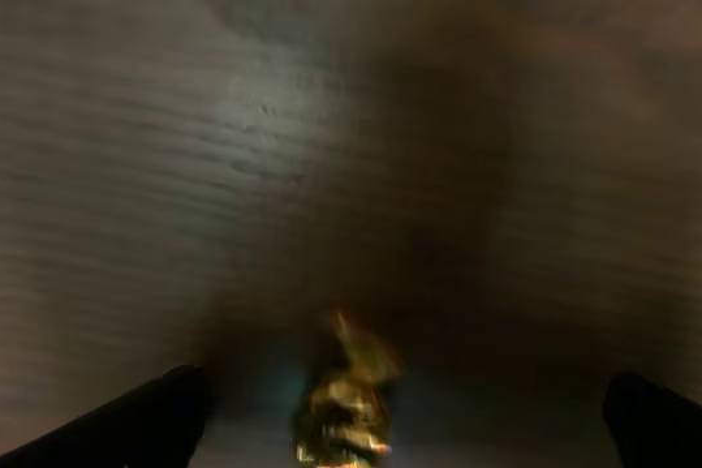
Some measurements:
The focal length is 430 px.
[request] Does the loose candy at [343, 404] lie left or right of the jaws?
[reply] left
